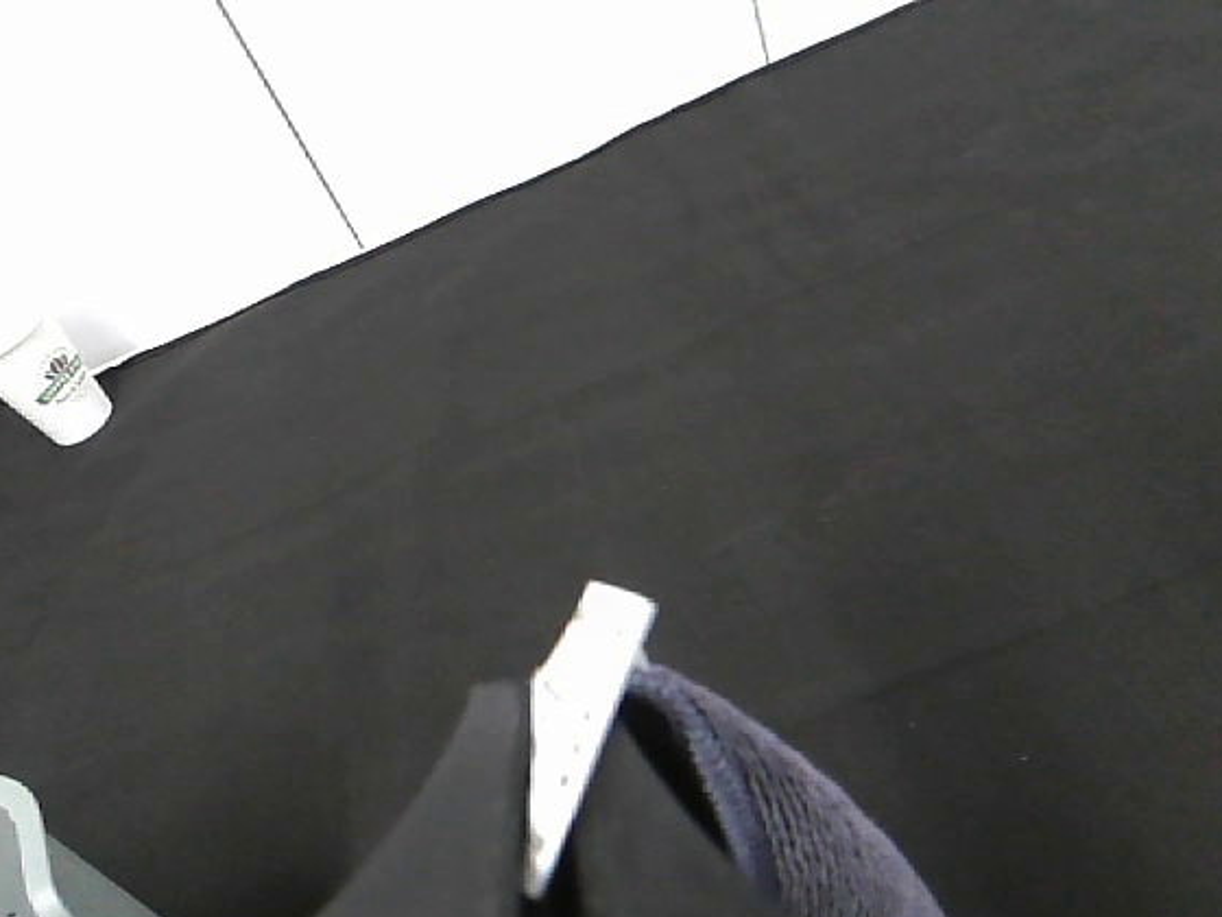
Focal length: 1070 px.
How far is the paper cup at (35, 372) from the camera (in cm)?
85.6
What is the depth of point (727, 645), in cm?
56.1
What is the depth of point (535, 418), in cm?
73.7
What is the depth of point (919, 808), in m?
0.47
